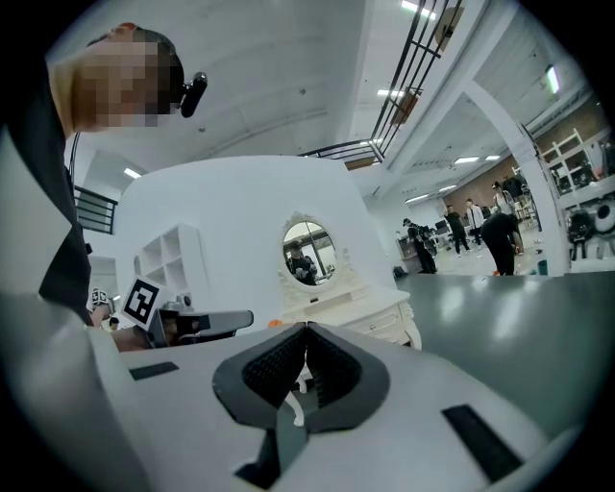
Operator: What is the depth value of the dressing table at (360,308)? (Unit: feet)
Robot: approx. 2.8 ft
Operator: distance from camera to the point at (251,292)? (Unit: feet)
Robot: approx. 3.9 ft
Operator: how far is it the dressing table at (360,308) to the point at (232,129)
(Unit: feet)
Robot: approx. 17.9 ft
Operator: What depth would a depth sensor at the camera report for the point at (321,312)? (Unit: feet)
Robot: approx. 3.5 ft
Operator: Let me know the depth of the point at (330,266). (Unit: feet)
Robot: approx. 4.0 ft
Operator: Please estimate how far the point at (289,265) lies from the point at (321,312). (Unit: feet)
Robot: approx. 1.5 ft
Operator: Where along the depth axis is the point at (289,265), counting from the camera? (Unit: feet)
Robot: approx. 4.1 ft
